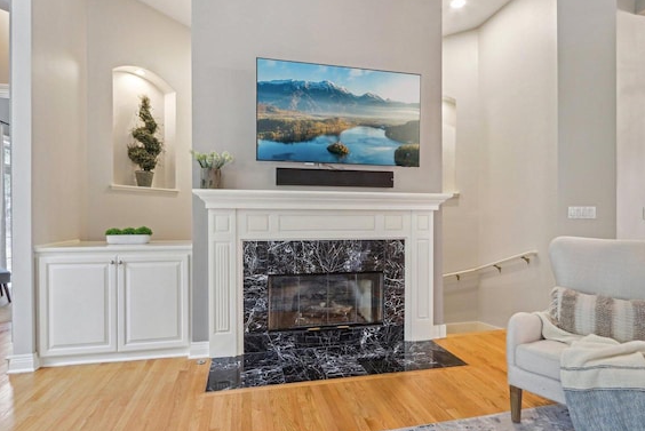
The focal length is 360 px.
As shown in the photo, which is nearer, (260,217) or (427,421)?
(427,421)

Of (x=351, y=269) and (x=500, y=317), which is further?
(x=500, y=317)

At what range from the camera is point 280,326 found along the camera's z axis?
10.6ft

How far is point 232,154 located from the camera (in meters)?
3.17

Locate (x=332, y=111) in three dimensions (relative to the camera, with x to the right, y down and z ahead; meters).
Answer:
(0.09, -0.95, 3.29)

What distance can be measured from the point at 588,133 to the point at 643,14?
1059mm

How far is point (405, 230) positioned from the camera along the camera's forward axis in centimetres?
343

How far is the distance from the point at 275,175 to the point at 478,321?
328 cm

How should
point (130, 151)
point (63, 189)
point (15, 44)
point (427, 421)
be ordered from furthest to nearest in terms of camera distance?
1. point (130, 151)
2. point (63, 189)
3. point (15, 44)
4. point (427, 421)

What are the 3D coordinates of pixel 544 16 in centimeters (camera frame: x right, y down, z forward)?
(226, -203, 368)

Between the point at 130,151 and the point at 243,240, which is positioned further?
the point at 130,151

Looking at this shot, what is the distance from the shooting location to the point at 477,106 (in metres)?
4.68

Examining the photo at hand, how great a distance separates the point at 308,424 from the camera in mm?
2068

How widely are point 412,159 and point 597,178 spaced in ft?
5.07

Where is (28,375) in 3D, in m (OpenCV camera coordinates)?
(-2.18, 1.19, 2.66)

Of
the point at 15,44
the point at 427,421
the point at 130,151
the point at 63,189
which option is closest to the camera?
the point at 427,421

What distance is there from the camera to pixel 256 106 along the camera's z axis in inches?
124

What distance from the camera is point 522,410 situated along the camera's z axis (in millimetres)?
2227

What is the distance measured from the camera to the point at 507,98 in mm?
4247

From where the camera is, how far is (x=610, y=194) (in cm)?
300

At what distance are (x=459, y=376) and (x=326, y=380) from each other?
3.27ft

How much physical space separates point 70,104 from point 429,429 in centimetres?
389

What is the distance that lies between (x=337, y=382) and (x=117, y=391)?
152cm
